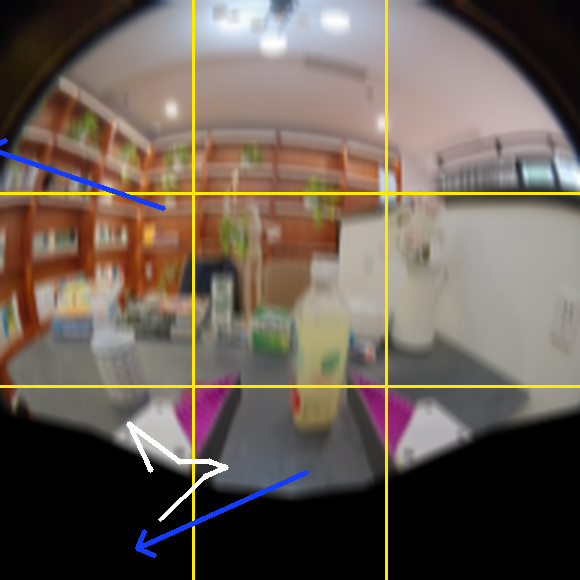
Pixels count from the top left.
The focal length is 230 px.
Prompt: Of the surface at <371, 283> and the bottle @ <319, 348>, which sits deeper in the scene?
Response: The surface at <371, 283>

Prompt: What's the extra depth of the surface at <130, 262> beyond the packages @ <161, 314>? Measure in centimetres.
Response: 166.7cm

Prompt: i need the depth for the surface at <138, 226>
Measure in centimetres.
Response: 208.7cm

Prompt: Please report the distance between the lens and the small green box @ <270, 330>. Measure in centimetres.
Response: 48.4cm

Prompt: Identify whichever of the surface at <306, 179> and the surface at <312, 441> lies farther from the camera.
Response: The surface at <306, 179>

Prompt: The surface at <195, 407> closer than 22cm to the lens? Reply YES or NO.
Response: YES

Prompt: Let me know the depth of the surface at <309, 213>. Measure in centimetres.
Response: 253.7cm

